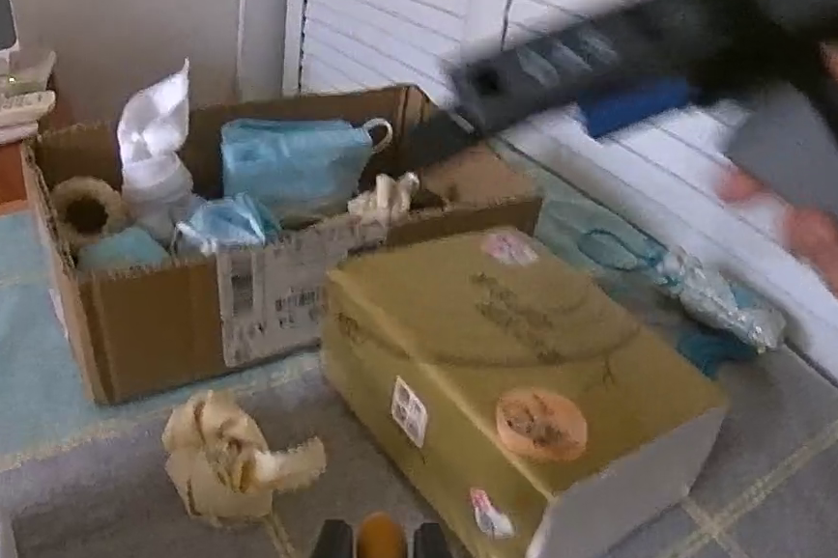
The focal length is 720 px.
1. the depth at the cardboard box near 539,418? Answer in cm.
about 22 cm
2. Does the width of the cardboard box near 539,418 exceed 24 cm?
no
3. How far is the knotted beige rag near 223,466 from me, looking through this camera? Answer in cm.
about 24 cm
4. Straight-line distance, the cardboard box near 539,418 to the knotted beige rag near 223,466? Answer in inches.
about 4 in
